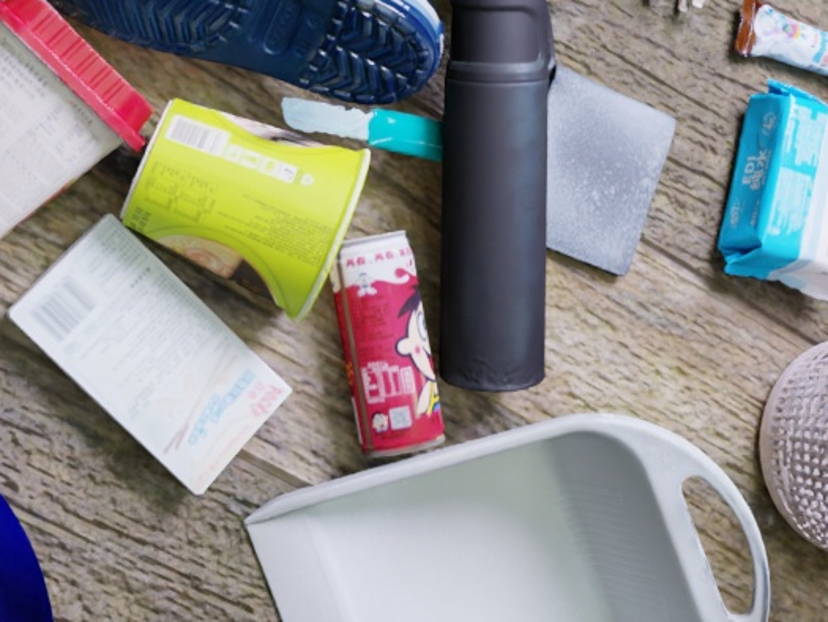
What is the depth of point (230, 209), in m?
0.80
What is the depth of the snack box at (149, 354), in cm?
86.3
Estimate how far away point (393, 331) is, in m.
0.87
